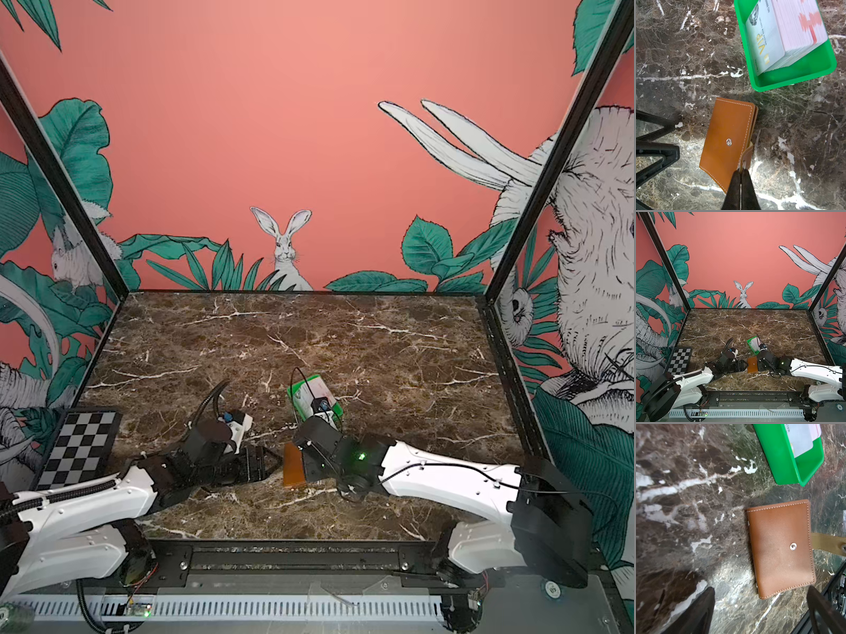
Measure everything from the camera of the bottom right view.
depth at the card holder at (780, 547)	13.4 cm
distance camera to the credit cards at (802, 438)	13.0 cm
the surface at (677, 574) distance to camera	10.4 cm
3D dist the credit cards at (802, 438) to the surface at (826, 523)	23.1 cm
the surface at (688, 612) depth from viewpoint	7.5 cm
range to the surface at (739, 563)	13.6 cm
the surface at (786, 578) depth value	14.1 cm
distant one of the surface at (789, 482), the surface at (826, 523)	the surface at (826, 523)
